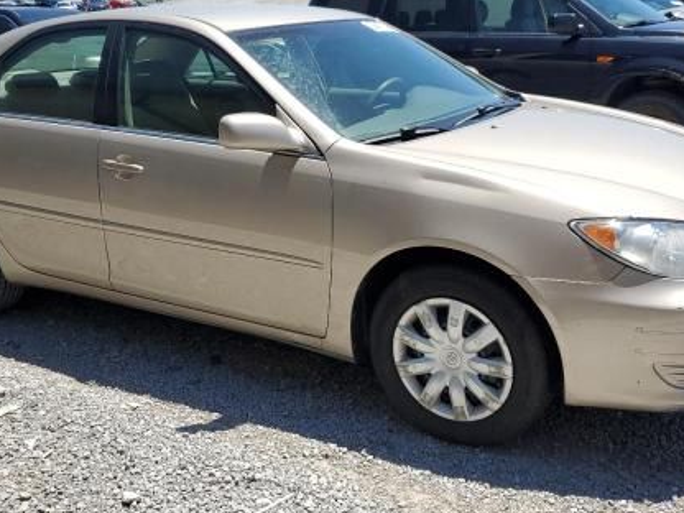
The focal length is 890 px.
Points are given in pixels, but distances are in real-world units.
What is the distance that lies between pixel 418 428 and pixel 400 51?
6.38ft

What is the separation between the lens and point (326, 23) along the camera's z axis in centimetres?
430

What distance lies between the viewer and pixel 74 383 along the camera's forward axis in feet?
13.3

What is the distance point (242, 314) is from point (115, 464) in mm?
808

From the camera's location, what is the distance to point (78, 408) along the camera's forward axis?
3778 mm

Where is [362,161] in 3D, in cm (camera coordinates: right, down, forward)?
(8, -36, 338)

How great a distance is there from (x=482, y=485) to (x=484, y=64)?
5.50 metres

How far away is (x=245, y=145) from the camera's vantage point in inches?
135

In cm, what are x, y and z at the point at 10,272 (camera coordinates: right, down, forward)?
(-172, 8, 459)

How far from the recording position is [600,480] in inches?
123

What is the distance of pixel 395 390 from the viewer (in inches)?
136

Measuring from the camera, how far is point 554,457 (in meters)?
3.28

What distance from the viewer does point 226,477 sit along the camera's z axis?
3.21 metres

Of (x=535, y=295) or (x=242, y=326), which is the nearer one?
(x=535, y=295)

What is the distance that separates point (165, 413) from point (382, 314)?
1040mm

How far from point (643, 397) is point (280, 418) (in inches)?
56.1

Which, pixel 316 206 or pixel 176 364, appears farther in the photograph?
pixel 176 364

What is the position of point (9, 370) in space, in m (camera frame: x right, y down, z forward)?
(-1.56, 0.54, 4.19)

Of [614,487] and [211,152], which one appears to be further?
[211,152]

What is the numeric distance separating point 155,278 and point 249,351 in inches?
24.8

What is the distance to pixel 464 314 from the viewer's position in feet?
10.5
